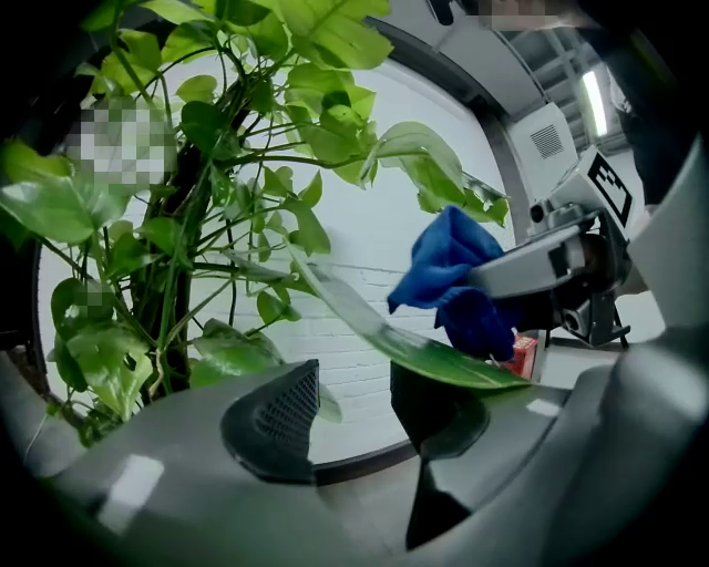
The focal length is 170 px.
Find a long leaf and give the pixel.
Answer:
[421,349]

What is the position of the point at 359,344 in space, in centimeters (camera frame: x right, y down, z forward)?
(2.5, 24.0, 60.7)

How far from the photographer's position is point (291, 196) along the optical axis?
6.56 inches

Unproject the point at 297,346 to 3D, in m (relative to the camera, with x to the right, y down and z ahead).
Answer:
(-0.188, 0.219, 0.531)

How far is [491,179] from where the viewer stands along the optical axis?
1.121 metres

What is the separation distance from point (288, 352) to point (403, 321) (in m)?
0.468

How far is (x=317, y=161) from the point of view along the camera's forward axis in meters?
0.213

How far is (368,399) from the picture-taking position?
0.610 meters

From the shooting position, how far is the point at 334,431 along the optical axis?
21.82 inches

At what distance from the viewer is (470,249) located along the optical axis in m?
0.114

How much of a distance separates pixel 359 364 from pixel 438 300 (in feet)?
1.945

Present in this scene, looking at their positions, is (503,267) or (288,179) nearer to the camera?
(503,267)

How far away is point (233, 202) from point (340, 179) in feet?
1.803

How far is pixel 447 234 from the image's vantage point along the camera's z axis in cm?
10.8

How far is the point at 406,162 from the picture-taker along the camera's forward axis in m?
0.225

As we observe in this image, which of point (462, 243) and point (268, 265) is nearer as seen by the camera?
point (462, 243)

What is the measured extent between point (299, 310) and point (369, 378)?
38.8cm

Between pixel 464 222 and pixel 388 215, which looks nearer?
pixel 464 222
